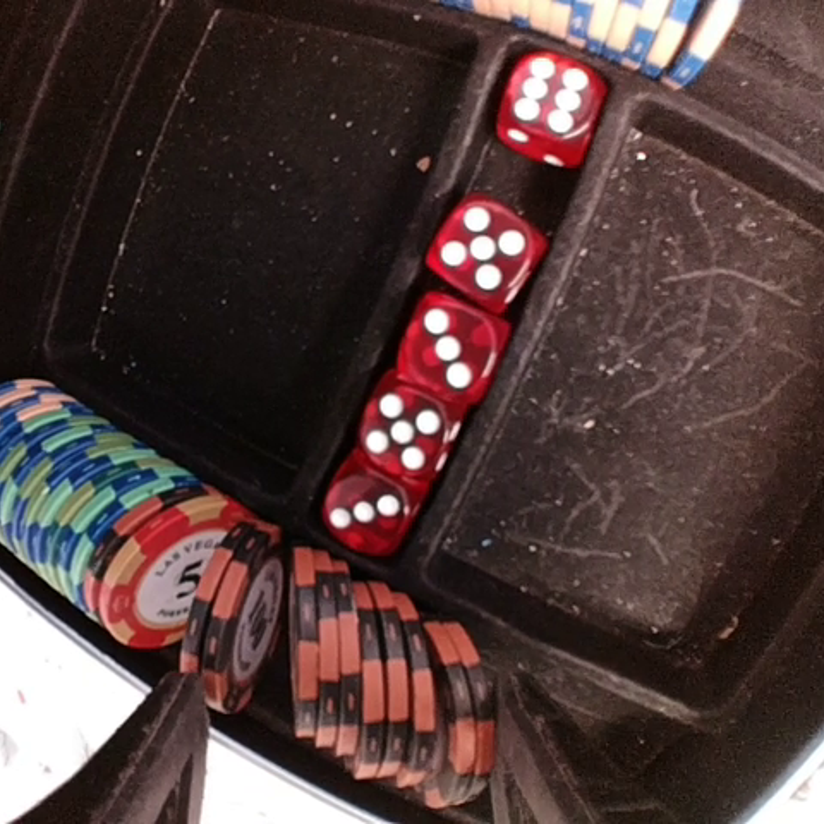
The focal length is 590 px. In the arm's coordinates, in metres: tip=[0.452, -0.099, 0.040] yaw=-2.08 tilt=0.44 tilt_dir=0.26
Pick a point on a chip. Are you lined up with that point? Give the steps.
Chip: pixel (153, 575)
Where the gripper would land: (347, 700)
Offset right in the image ≈ -0.040 m
Offset up in the image ≈ 0.018 m
Image right, in the arm's axes = (cos(yaw), sin(yaw)) = (cos(-2.08), sin(-2.08)) = (-0.487, -0.873)
Image up, in the arm's axes = (-sin(yaw), cos(yaw)) = (0.873, -0.487)
Move = offset right × image right + offset up × image up = -0.040 × (-0.487, -0.873) + 0.018 × (0.873, -0.487) = (0.035, 0.026) m
Target = tip + move = (0.452, -0.099) + (0.035, 0.026) = (0.487, -0.073) m
Distance to move = √(0.035² + 0.026²) = 0.044 m
Lined up (within 0.02 m)? 0.044 ≥ 0.02, so no
